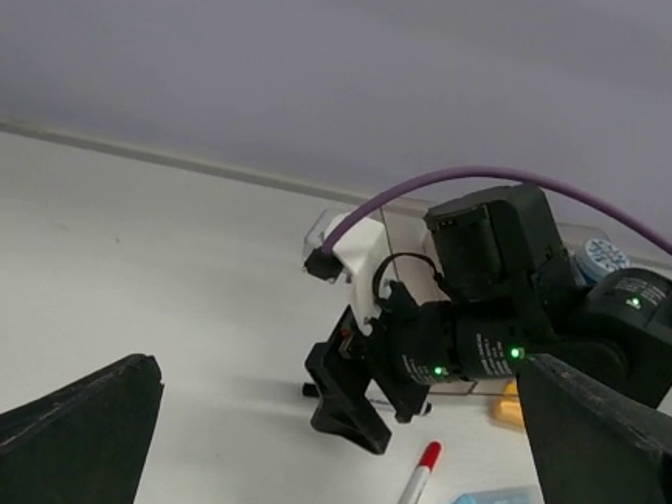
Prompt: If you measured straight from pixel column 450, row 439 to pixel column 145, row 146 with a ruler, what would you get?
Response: 0.496 m

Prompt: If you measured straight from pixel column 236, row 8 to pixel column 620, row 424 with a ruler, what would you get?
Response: 0.637 m

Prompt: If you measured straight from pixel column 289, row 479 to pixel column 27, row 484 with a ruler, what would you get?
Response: 0.408 m

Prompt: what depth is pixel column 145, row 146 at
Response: 0.754 m

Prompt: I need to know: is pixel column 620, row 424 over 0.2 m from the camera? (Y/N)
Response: N

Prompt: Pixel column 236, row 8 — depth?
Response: 0.647 m

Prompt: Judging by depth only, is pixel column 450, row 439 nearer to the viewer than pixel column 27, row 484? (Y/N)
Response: N

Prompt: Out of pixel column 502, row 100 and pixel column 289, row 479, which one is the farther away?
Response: pixel column 502, row 100

